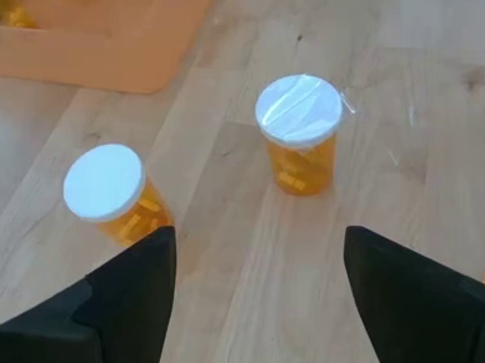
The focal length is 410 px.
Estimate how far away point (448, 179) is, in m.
0.24
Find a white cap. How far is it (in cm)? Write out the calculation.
Location: (104, 182)
Edge pixels: (74, 212), (134, 153)
Size in pixels = sqrt((134 - 74)^2 + (212 - 153)^2) = 84 px
Physical size ≈ 4.3 cm
Distance from the camera = focal length * physical size / size in pixels = 410 * 4.3 / 84 = 21.0 cm
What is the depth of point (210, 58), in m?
0.34
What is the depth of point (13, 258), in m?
0.28
